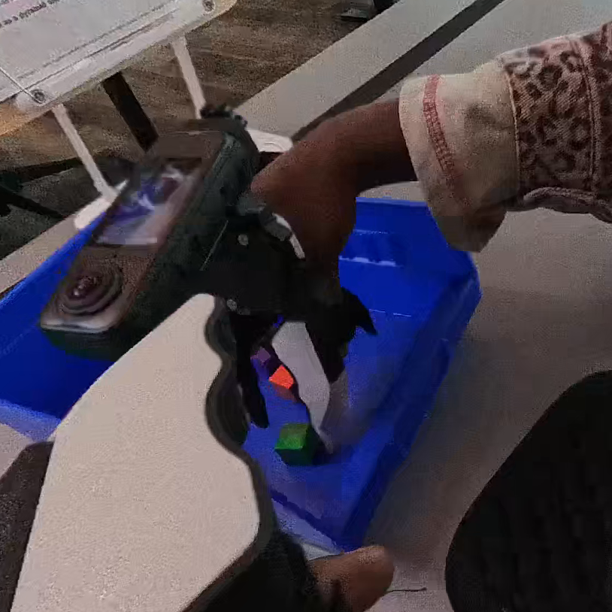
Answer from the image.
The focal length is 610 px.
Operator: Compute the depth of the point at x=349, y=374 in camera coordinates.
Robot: Estimated at 450 millimetres.
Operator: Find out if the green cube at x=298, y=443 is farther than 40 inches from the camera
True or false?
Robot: False.
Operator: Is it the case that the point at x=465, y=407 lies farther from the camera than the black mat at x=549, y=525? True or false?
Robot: True.
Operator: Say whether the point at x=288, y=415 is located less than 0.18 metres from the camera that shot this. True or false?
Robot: False.
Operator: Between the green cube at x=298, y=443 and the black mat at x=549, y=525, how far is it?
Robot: My estimate is 166 millimetres.
